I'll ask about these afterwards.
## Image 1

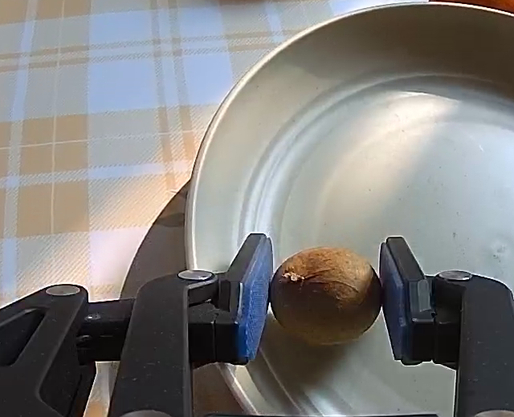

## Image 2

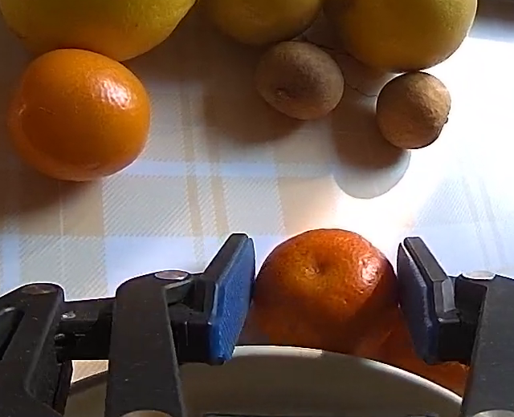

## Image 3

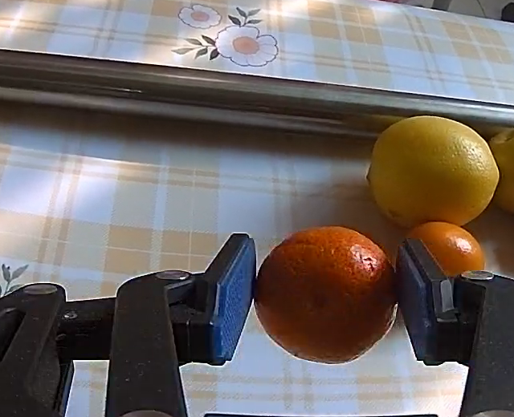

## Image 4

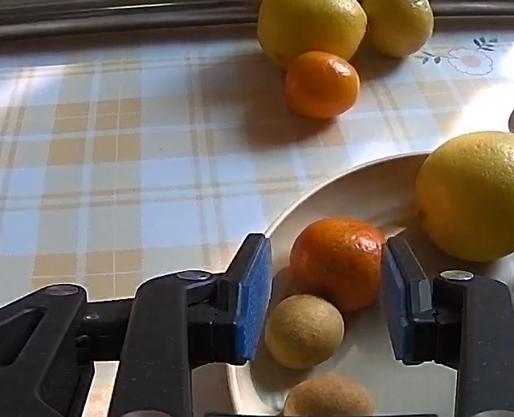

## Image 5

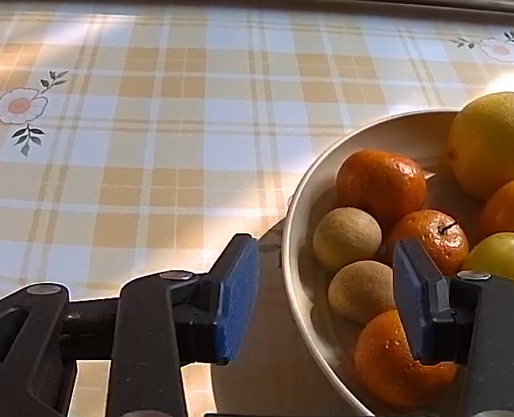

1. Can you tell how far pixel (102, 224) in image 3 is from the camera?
267 millimeters.
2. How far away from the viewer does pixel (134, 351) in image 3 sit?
83 millimeters.
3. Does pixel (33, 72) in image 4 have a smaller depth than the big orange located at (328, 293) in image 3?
No.
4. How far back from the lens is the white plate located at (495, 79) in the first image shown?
224 millimeters.
